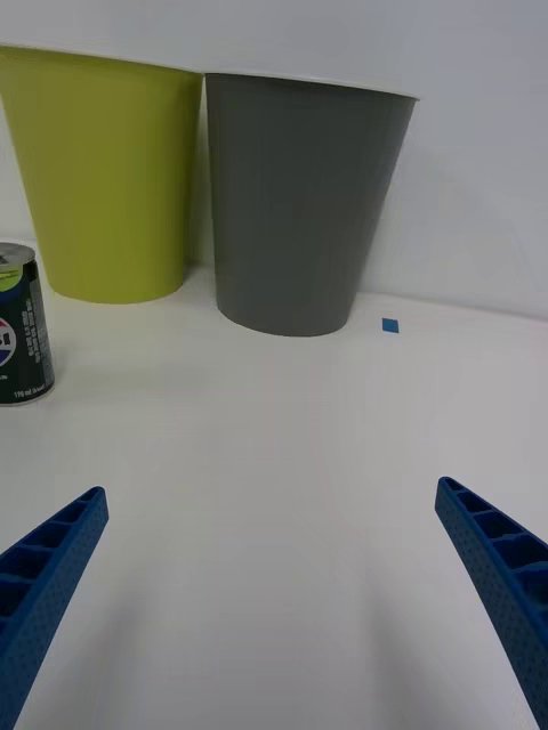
| farther from camera (the can near <23, 325> vs the point at <225, 375>) | The point at <225, 375> |
| lens-to-point at <273, 505> distance | 27 cm |
| camera range to the point at <194, 171> | 50 cm |
| range to the point at <128, 428> | 32 cm |
| shallower of the point at <291, 653> and the point at <445, 489> | The point at <445, 489> |
| depth of the point at <346, 337> | 49 cm |
| distance the point at <225, 375> to the can near <23, 325> | 16 cm |
